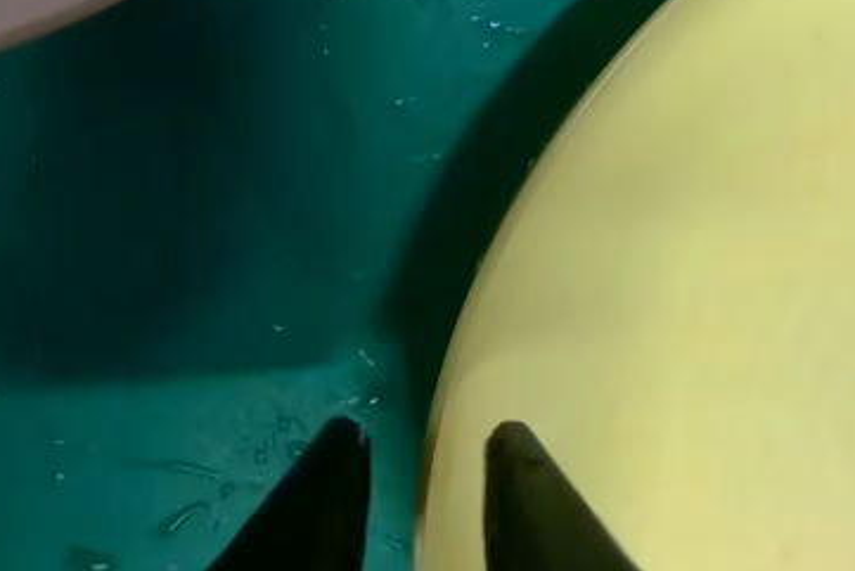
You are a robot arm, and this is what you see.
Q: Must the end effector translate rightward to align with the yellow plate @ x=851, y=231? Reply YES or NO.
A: YES
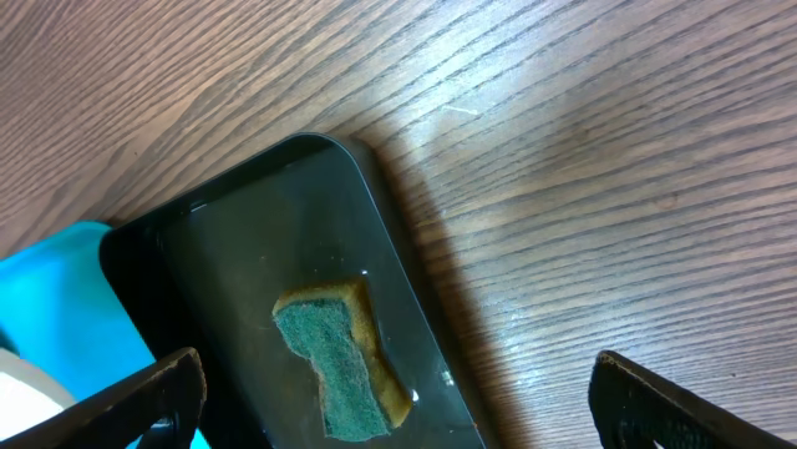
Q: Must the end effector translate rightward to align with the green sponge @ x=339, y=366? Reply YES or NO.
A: NO
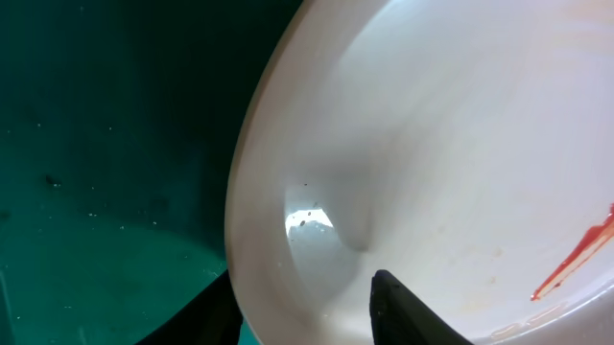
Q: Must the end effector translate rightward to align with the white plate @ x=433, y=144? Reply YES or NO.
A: YES
